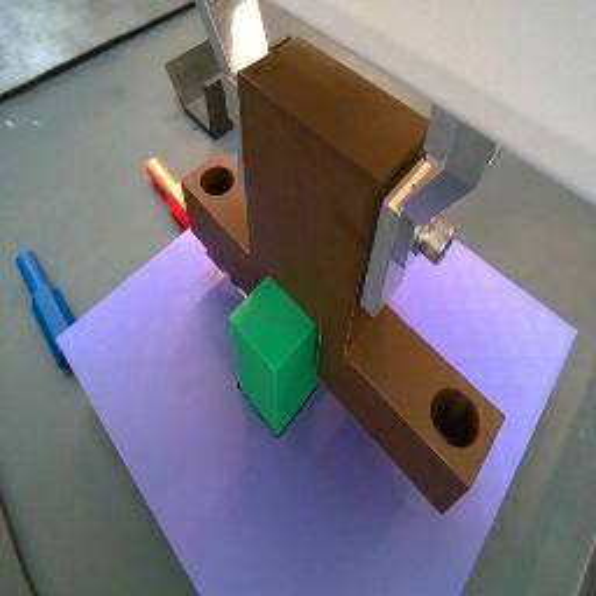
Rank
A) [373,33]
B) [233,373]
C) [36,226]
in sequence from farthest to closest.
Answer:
[36,226]
[233,373]
[373,33]

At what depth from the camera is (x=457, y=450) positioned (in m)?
0.141

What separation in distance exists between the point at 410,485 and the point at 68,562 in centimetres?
20.1

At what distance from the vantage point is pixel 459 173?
0.305ft

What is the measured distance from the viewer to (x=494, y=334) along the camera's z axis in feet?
0.735

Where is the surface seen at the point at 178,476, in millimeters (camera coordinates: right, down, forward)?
(-58, 67, 185)

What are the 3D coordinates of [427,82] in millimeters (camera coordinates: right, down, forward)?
(26, -32, 70)

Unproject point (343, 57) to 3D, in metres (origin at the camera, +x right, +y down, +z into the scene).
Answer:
(0.070, -0.246, 0.487)

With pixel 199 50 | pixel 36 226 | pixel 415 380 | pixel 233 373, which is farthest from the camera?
pixel 199 50

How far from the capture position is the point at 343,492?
0.181 metres

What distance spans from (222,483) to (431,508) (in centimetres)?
10.4

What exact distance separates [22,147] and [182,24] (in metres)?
0.262

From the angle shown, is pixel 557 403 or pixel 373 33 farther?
pixel 557 403

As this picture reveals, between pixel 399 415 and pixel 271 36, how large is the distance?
49.1 cm

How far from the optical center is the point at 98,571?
0.213 metres

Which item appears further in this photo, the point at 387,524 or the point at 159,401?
the point at 159,401

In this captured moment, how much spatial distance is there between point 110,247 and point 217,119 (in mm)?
153

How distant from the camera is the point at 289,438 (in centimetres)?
19.4

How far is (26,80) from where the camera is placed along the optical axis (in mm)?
451

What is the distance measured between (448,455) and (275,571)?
87 millimetres

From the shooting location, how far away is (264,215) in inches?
6.20

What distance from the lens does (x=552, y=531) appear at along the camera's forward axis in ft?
0.728
